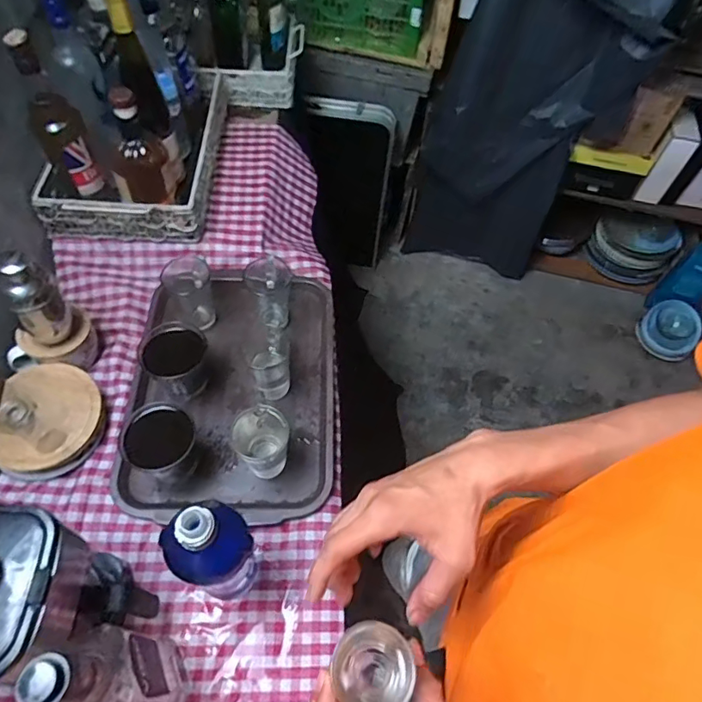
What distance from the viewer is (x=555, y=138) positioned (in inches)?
53.16

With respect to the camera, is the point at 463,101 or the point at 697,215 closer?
the point at 463,101

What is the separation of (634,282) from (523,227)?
44.9 cm

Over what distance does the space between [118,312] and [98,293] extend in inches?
2.03

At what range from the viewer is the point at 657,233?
1607 mm

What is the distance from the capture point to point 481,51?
1314mm

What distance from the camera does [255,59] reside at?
1177mm

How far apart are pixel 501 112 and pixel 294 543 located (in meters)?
1.192

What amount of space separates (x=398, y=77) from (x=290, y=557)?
1.177m

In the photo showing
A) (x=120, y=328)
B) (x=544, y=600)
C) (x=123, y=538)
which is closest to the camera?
(x=544, y=600)

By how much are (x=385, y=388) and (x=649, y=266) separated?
0.979 meters

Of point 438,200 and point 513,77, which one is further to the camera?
point 438,200

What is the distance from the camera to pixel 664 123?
1307 millimetres

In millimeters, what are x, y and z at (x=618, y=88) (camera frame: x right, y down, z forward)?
(623, -613, 1198)

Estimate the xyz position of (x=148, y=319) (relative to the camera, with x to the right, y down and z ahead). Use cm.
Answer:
(-32.5, -5.0, 82.5)

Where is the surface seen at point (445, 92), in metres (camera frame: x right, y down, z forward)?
(0.241, -0.661, 1.314)

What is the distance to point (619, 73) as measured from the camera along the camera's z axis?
1153 millimetres

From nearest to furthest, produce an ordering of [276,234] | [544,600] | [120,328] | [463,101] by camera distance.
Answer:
[544,600] → [120,328] → [276,234] → [463,101]

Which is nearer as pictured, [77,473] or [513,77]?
[77,473]

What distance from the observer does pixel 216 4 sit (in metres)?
1.058

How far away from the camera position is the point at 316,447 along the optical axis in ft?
2.470

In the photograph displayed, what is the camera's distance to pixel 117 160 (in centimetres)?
84.4

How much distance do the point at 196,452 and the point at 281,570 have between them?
202 millimetres
